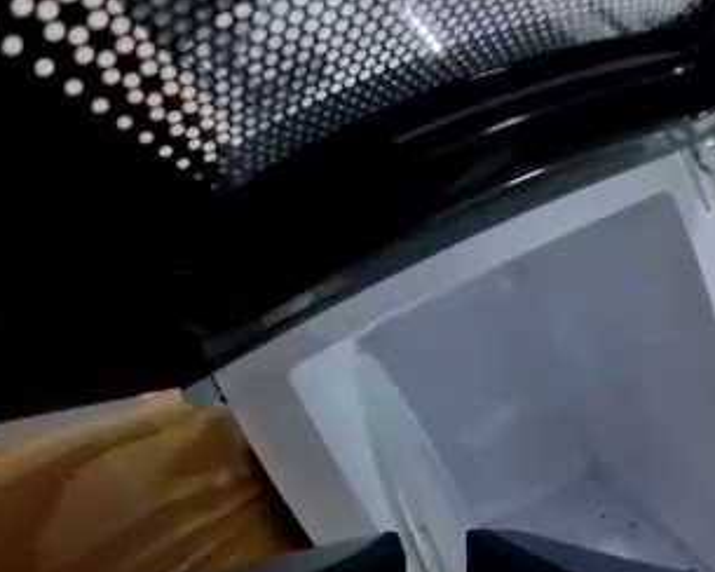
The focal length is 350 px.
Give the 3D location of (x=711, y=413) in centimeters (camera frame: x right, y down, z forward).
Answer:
(18.0, 5.8, 11.6)

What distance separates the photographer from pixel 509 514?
32.7cm

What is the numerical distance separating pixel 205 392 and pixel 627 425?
33.1 cm

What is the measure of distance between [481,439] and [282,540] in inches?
11.43

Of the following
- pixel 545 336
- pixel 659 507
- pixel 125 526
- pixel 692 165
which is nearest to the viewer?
pixel 125 526

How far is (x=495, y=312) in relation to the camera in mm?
364

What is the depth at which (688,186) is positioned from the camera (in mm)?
109

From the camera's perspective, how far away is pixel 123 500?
3.50 inches

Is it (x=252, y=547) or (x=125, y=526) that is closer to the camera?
(x=125, y=526)

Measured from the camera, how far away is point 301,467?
0.132 metres

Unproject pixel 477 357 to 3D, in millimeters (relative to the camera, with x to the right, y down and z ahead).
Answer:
(131, 77, 367)

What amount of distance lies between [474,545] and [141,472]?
0.108 m

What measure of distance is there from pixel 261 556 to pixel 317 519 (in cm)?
2.9

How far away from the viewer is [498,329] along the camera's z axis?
36.4 centimetres

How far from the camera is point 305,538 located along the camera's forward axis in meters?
0.151

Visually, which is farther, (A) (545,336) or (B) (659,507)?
(A) (545,336)

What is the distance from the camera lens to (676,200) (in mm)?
110
